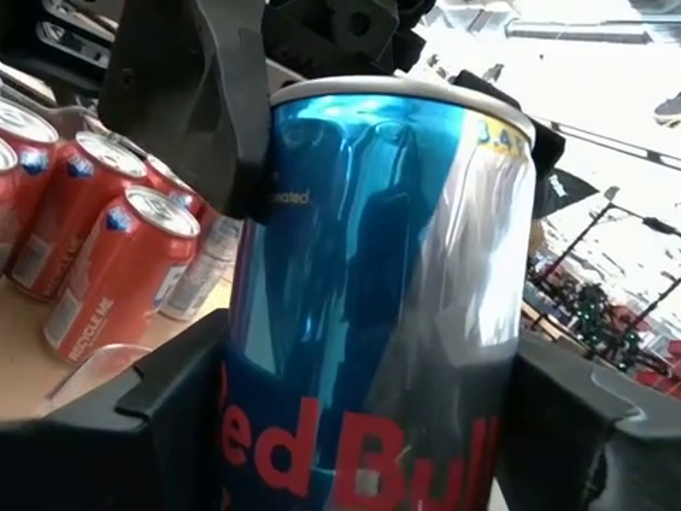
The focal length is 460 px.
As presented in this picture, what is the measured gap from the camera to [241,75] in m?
0.09

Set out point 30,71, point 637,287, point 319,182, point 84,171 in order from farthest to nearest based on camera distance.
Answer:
point 637,287, point 84,171, point 30,71, point 319,182

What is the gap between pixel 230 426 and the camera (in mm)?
75

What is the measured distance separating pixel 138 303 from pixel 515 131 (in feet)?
0.89

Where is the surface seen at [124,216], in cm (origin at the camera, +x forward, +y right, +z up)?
(27.6, -13.5, 2.4)

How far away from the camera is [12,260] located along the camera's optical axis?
31.2 centimetres

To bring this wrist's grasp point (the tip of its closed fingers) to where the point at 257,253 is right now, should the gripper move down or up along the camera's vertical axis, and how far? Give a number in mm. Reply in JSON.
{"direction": "up", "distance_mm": 19}

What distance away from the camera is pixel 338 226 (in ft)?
0.23

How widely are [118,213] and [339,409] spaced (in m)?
0.26

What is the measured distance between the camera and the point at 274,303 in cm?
7.2

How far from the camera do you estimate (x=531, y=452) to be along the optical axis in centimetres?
7.8

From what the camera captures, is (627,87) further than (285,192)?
Yes

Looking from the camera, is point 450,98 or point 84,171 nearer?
point 450,98

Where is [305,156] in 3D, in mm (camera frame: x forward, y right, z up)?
(73, -6, 16)

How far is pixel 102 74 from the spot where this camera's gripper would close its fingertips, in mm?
110

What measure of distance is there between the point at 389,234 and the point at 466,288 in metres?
0.01

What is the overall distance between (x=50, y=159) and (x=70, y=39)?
183 millimetres

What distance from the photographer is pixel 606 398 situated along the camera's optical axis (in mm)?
67

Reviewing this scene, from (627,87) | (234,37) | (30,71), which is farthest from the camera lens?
(627,87)

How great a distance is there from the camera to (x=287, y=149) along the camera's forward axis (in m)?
0.08

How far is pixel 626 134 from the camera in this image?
4.27 metres

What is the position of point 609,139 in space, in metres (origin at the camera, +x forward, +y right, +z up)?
(4.300, 2.379, 1.029)

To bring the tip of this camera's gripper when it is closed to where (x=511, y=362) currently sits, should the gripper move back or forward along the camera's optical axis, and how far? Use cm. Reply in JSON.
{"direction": "back", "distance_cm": 3.0}

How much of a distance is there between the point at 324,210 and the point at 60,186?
0.981 feet

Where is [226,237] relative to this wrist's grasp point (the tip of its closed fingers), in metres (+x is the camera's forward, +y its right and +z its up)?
(0.296, -0.103, 0.034)
